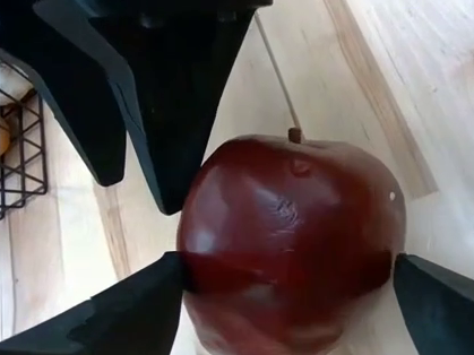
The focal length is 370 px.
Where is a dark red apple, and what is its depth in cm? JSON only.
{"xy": [285, 252], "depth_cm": 9.2}
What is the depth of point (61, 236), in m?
0.24
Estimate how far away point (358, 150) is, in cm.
11.6
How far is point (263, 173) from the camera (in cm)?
9.8
